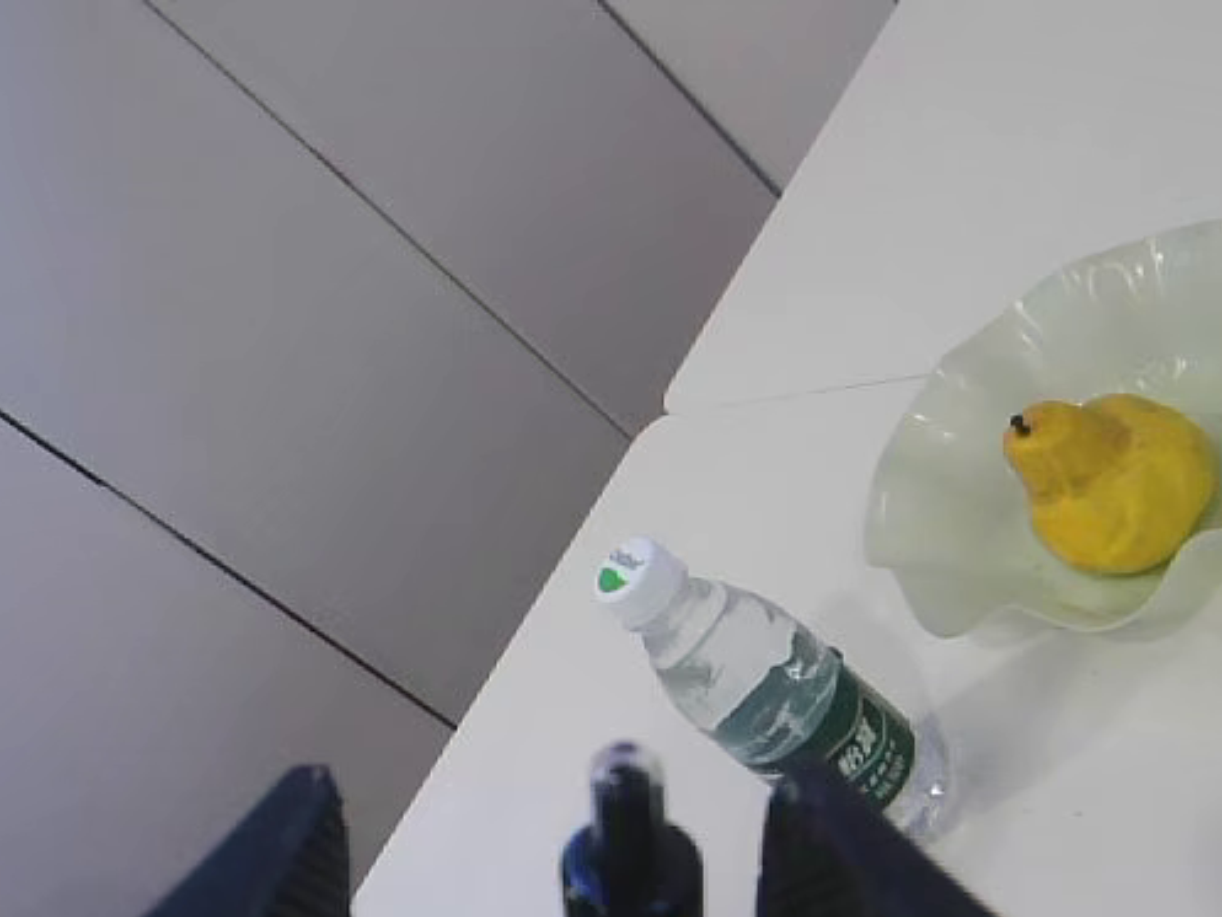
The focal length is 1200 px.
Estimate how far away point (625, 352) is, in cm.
132.1
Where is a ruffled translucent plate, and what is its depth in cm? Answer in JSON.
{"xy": [1208, 318], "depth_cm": 53.9}
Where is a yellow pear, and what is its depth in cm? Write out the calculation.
Pixel: (1117, 468)
Opposite edges: (1103, 398), (1122, 571)
Apparent size = sqrt((1122 - 1103)**2 + (571 - 398)**2) = 174 px
Actual size ~ 7.1 cm
Distance from the camera = focal length * actual size / apparent size = 1200 * 7.1 / 174 = 49.0 cm
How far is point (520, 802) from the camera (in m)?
0.759
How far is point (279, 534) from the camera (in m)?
1.144
